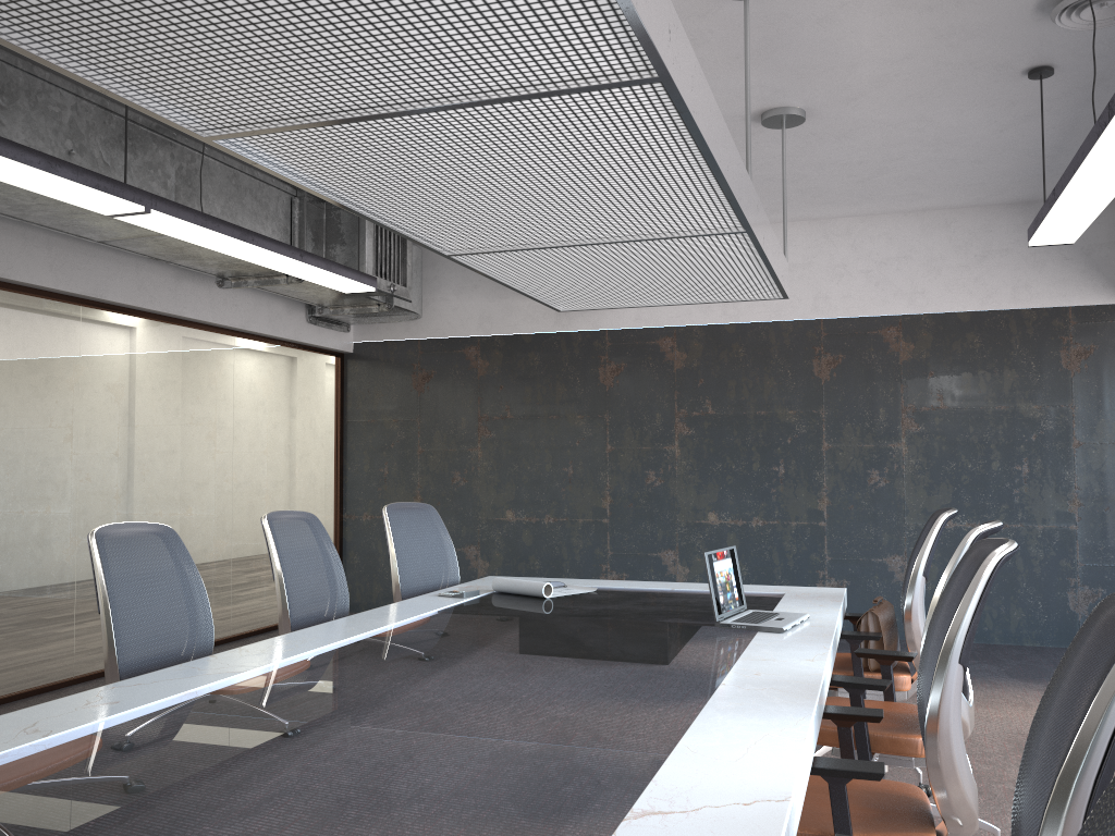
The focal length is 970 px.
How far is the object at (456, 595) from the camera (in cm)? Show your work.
Endpoints: (437, 595), (480, 594)
Real size ~ 20.5 cm
Size in the image = sqrt((480 - 437)**2 + (595 - 594)**2) = 43 px
Depth = focal length * real size / size in the image = 970 * 20.5 / 43 = 462.4 cm
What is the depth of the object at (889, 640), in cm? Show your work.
Endpoints: (881, 596), (864, 671)
Real size ~ 34.3 cm
Size in the image = sqrt((881 - 864)**2 + (671 - 596)**2) = 77 px
Depth = focal length * real size / size in the image = 970 * 34.3 / 77 = 432.1 cm
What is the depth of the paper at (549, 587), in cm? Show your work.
Endpoints: (490, 580), (596, 589)
Real size ~ 51.6 cm
Size in the image = sqrt((596 - 490)**2 + (589 - 580)**2) = 106 px
Depth = focal length * real size / size in the image = 970 * 51.6 / 106 = 472.2 cm
